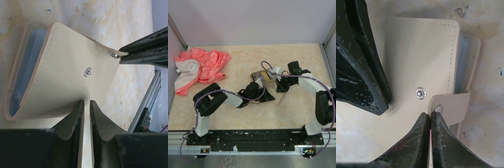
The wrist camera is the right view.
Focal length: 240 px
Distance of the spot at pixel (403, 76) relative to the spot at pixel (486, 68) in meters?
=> roughly 0.068 m
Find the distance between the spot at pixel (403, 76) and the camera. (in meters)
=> roughly 0.186 m
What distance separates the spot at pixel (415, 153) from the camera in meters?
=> roughly 0.086 m
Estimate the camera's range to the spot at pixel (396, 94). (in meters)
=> roughly 0.192 m
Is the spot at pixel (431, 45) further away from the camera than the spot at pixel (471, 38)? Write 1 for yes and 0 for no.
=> 0
